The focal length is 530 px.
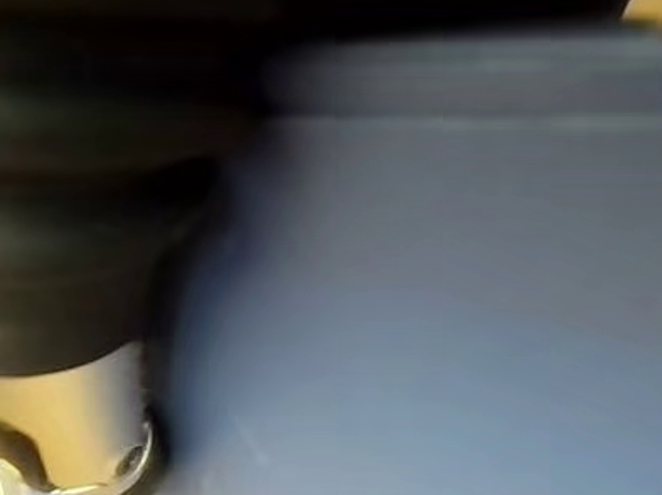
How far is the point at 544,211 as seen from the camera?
0.084m

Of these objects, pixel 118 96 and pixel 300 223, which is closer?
pixel 118 96

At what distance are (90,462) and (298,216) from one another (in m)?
0.074

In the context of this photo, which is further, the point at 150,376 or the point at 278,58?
the point at 150,376

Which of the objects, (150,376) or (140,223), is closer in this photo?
(140,223)

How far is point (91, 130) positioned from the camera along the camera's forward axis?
7.1cm

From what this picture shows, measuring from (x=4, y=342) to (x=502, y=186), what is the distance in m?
0.104

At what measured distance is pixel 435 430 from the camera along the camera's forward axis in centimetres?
8.7

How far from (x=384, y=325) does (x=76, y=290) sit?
5.3 centimetres

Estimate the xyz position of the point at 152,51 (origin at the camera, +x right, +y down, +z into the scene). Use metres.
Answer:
(-0.023, -0.025, 0.070)

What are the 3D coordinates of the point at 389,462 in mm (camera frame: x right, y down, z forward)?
(10, 38, 91)

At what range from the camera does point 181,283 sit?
4.05 inches

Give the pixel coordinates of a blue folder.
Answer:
[519,381]

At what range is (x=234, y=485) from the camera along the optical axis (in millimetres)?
107

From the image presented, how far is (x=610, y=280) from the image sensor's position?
81 mm

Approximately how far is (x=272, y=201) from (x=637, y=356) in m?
0.062

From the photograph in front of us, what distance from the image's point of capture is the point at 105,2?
0.064 meters

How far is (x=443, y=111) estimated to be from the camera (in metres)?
0.085
